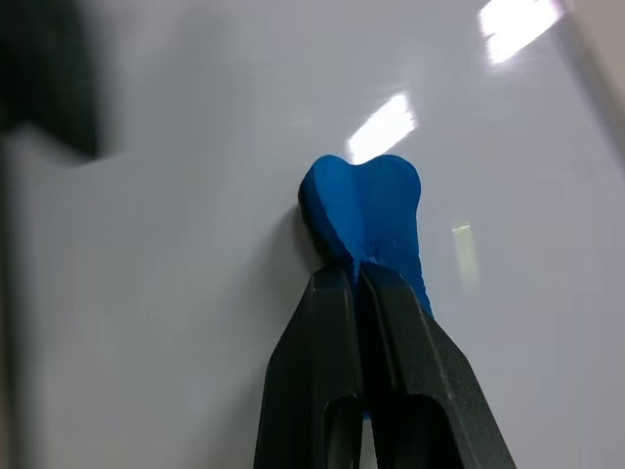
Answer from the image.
[request] Quick one: depth of the surface at (252, 308)?
[A] 4.3 in
[B] 3.0 in
[reply] [A]
[request] Estimate the camera's range to the surface at (599, 59).
[A] 6.5 in
[B] 4.0 in
[C] 2.5 in
[reply] [A]
[request] Of the surface at (354, 270) and the surface at (353, 437), which has the smaller depth?
[A] the surface at (353, 437)
[B] the surface at (354, 270)
[reply] [A]
[request] How far is the surface at (599, 59) located from the surface at (354, 270)?
[A] 19.5 in
[B] 34.6 in
[C] 6.2 in
[D] 11.0 in
[reply] [C]
